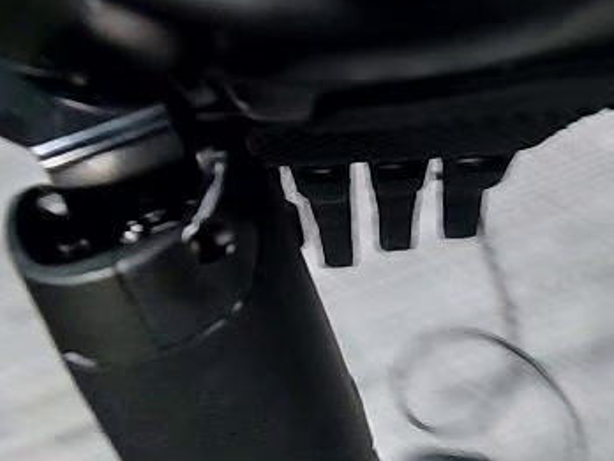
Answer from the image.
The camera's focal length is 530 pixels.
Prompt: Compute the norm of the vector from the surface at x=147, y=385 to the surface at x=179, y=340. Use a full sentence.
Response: As the crow flies, the surface at x=147, y=385 to the surface at x=179, y=340 is 0.008 meters.

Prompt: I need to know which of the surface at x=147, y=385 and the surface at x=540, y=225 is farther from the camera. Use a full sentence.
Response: Of the surface at x=147, y=385 and the surface at x=540, y=225, the more remote from the camera is the surface at x=540, y=225.

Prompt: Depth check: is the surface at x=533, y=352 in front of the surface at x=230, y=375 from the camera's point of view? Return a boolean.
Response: false

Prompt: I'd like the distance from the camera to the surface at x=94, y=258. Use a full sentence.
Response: The surface at x=94, y=258 has a depth from the camera of 0.064 meters.

